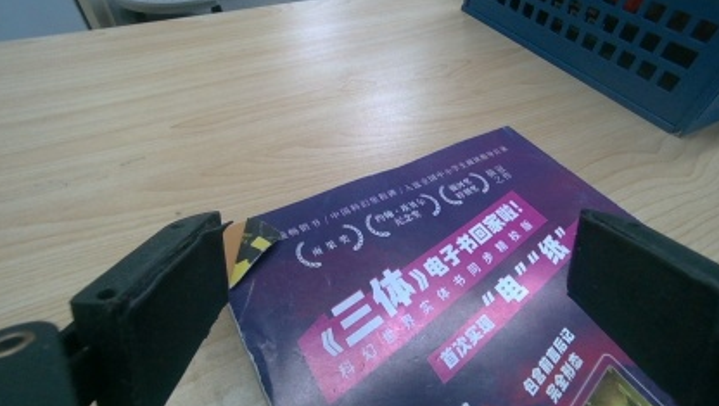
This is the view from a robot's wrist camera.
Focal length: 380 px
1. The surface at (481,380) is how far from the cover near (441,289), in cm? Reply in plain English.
The cover near (441,289) and the surface at (481,380) are 3.6 centimetres apart.
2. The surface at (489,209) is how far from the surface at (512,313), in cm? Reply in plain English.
The surface at (512,313) and the surface at (489,209) are 5.4 centimetres apart.
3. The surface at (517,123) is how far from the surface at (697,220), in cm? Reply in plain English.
The surface at (697,220) and the surface at (517,123) are 12.1 centimetres apart.
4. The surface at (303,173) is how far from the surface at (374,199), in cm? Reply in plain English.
The surface at (374,199) and the surface at (303,173) are 6.6 centimetres apart.
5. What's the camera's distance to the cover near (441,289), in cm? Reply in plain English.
In this image, the depth of the cover near (441,289) is roughly 15.0 centimetres.
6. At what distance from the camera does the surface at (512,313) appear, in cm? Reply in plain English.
The depth of the surface at (512,313) is 14.6 centimetres.
